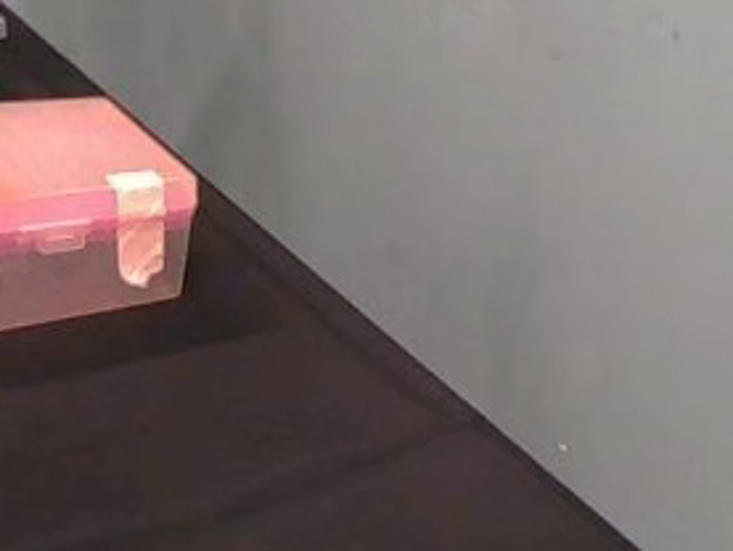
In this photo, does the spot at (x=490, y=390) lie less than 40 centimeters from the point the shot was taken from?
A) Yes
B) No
B) No
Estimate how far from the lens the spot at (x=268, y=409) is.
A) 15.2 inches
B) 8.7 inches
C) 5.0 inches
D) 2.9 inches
A) 15.2 inches
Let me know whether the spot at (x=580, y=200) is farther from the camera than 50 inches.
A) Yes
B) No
B) No
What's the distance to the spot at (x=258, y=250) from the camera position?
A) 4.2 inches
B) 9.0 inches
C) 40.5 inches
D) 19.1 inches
D) 19.1 inches
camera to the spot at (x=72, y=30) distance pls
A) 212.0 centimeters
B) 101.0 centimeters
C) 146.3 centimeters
C) 146.3 centimeters
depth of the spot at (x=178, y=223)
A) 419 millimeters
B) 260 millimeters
A) 419 millimeters
